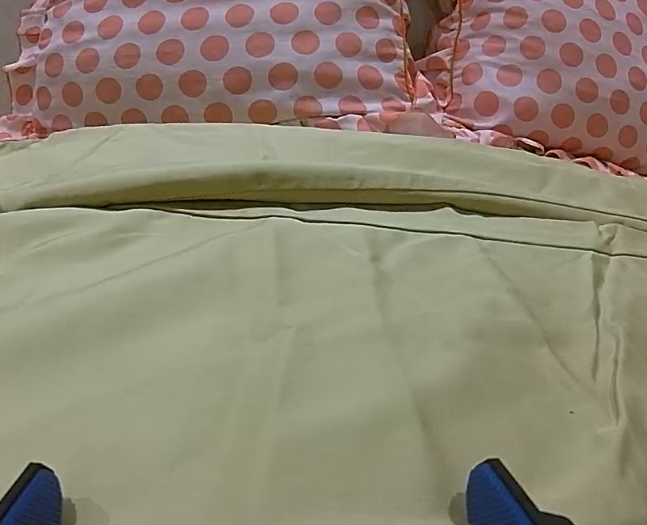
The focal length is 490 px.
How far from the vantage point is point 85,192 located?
254mm

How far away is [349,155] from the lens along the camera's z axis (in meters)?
0.353

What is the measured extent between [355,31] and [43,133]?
365mm

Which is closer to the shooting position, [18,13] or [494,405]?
[494,405]

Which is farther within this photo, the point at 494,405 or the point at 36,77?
the point at 36,77

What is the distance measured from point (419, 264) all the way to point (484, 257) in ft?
0.121

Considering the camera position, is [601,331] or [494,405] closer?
[494,405]

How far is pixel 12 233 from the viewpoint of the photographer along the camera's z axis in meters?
0.220

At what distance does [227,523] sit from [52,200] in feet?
0.739

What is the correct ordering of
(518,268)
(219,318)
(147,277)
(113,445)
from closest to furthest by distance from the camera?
(113,445) → (219,318) → (147,277) → (518,268)

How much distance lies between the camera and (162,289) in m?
0.186

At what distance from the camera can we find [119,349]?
0.151 metres

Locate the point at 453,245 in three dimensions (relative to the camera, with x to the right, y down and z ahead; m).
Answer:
(0.065, -0.009, 0.238)

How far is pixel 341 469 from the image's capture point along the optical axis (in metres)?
0.115

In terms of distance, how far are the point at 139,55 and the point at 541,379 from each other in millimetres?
471

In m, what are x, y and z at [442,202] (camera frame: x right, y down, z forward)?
(0.070, -0.037, 0.284)

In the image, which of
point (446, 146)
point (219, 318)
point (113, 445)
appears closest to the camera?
point (113, 445)

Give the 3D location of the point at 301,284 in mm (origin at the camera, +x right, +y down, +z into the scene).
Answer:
(-9, 9, 195)

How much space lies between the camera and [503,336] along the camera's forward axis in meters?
0.172

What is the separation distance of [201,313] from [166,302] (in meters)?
0.017

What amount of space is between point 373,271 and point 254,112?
1.062ft

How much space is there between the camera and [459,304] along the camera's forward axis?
0.189 metres

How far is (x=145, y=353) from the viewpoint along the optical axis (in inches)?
5.95
